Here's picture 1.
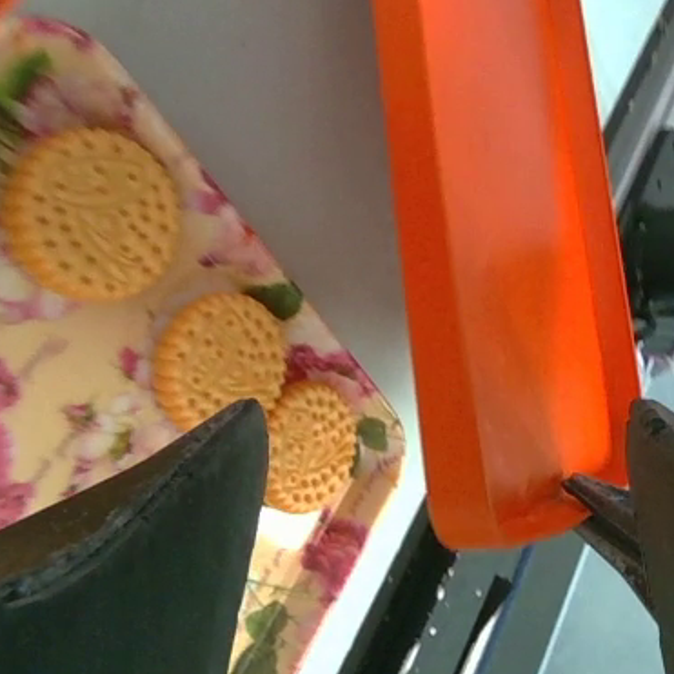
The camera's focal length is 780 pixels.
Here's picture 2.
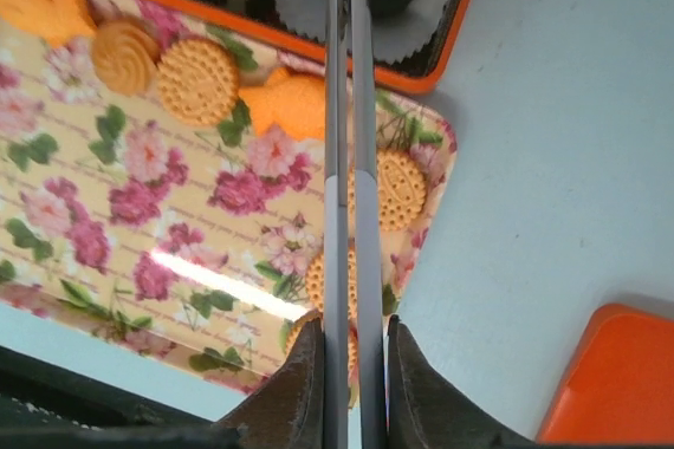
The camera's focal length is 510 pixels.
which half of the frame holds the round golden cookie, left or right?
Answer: left
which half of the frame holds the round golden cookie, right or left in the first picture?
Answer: left
